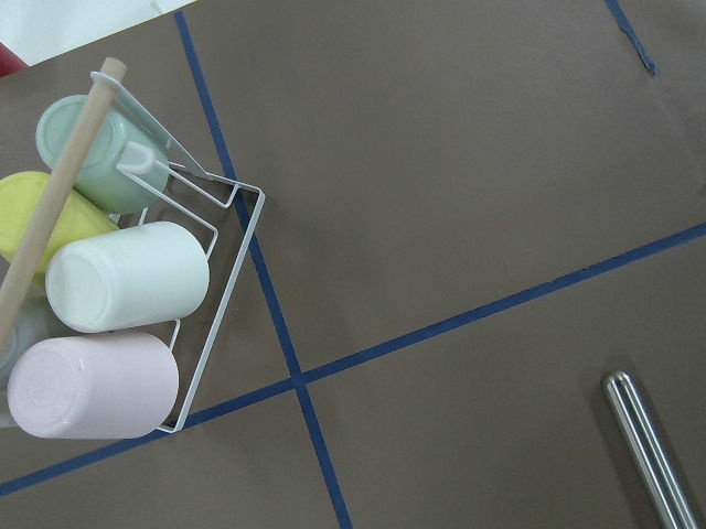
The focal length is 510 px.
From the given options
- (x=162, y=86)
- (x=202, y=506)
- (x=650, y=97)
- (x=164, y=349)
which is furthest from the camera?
(x=162, y=86)

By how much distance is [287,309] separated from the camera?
0.459 metres

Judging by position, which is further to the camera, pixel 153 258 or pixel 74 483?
pixel 74 483

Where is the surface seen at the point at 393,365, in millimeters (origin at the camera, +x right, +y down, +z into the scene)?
(34, 84, 440)

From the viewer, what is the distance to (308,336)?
17.79 inches

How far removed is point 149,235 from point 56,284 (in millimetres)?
65

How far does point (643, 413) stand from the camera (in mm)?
401

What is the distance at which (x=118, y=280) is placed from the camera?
31.5cm

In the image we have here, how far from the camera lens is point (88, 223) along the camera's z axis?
0.350m

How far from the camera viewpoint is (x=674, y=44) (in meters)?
0.477

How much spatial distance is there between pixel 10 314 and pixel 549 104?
45.8 cm

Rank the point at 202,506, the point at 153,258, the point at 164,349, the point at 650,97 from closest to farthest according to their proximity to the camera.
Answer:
the point at 153,258 < the point at 164,349 < the point at 202,506 < the point at 650,97

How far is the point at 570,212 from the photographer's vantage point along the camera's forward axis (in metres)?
0.453

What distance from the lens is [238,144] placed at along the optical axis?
0.495 m

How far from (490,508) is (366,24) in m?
0.456

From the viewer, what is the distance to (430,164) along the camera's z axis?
0.474m

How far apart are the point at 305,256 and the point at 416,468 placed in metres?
0.205

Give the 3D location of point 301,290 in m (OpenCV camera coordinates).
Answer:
(-0.047, 0.021, 0.461)

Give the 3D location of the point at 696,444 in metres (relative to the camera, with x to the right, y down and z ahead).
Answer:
(0.273, 0.142, 0.407)

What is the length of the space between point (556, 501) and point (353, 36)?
45.7 centimetres

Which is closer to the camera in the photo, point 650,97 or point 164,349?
point 164,349

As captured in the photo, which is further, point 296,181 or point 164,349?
point 296,181

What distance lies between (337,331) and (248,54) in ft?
0.955
